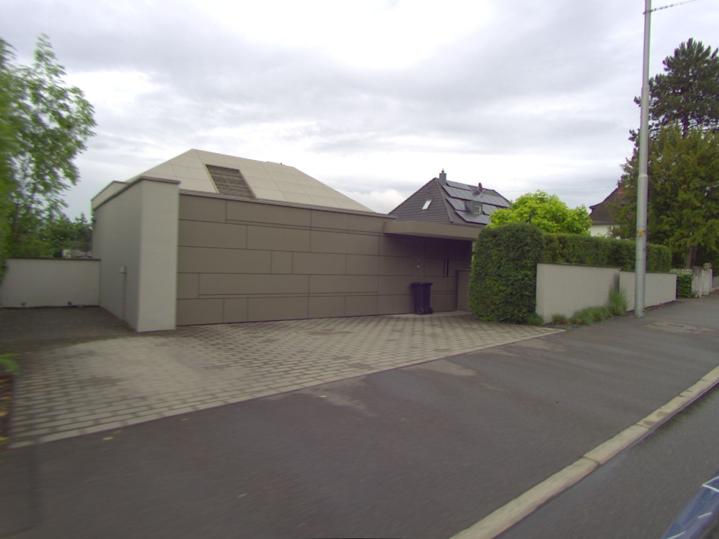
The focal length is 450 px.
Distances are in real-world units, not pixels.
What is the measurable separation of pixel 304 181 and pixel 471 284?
21.7 m

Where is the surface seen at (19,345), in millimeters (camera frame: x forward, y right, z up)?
(6832, -5207, -1125)

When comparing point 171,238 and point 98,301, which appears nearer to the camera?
point 171,238

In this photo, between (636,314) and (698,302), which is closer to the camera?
(636,314)

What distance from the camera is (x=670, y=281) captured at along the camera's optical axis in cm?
1756

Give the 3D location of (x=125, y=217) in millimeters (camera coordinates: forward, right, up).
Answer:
(9781, -5148, 1106)

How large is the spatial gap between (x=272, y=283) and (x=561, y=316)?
672 cm

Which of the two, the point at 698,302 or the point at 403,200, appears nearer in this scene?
the point at 698,302

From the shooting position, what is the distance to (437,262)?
13.7 metres

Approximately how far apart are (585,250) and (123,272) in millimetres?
12218

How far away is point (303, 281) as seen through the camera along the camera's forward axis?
10916 millimetres

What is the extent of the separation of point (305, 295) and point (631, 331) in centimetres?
720

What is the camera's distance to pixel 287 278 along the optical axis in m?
10.7

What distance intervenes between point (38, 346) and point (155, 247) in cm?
248

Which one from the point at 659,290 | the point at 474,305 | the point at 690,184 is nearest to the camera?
the point at 474,305

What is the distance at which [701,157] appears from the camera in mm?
26091

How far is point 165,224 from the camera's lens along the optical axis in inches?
337

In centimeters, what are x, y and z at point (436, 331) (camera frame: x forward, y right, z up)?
(879, 150, -117)

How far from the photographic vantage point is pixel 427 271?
44.2 ft

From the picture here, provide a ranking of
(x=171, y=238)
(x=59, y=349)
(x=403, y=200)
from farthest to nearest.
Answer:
(x=403, y=200)
(x=171, y=238)
(x=59, y=349)

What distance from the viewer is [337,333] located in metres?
8.51

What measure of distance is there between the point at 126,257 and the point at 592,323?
34.3 feet

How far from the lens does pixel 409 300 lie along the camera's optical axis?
13085 millimetres
